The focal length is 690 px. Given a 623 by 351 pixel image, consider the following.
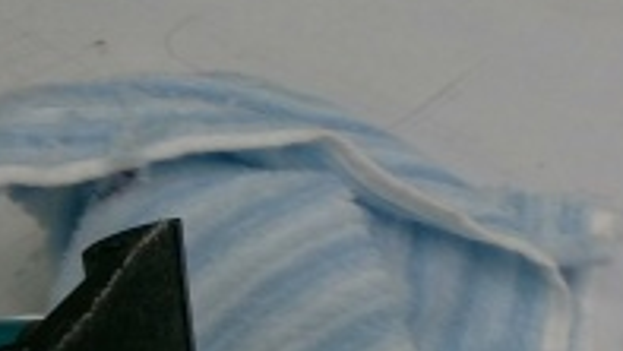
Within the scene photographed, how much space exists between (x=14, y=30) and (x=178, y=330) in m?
0.328

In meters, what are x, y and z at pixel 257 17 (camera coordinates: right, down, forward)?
(-0.027, -0.082, 0.370)

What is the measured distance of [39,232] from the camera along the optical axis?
0.845 ft

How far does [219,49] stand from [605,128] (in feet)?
0.608

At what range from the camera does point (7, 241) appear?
25.6 cm

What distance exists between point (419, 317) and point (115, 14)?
0.860 ft

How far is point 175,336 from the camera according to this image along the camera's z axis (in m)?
0.095

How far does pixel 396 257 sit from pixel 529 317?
0.143 feet

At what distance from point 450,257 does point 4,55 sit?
258 millimetres

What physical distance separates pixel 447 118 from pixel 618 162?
0.072m

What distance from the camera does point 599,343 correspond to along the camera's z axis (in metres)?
0.198

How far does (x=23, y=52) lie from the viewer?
361 millimetres

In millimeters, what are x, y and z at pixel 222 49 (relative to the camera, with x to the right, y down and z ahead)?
(-42, -61, 348)

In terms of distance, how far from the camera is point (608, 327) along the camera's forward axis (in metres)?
0.202

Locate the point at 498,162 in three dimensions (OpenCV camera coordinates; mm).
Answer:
(73, -5, 264)

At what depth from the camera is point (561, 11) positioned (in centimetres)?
35.1

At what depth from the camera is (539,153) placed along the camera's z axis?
267 mm

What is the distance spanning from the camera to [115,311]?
80 millimetres
